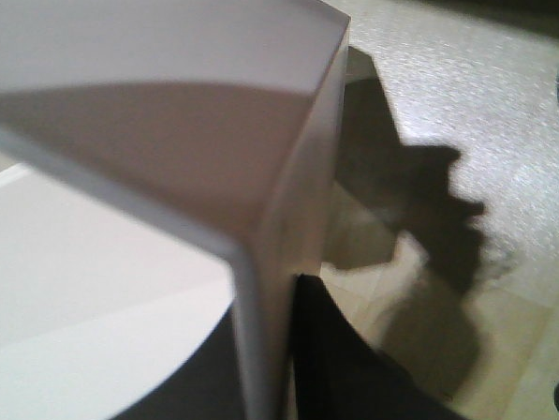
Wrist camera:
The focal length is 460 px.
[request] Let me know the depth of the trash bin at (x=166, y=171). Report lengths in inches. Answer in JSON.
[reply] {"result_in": 3.4}
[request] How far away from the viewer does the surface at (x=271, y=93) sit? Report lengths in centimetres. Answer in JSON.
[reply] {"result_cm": 13.1}
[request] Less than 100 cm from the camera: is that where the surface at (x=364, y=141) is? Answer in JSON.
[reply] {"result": true}
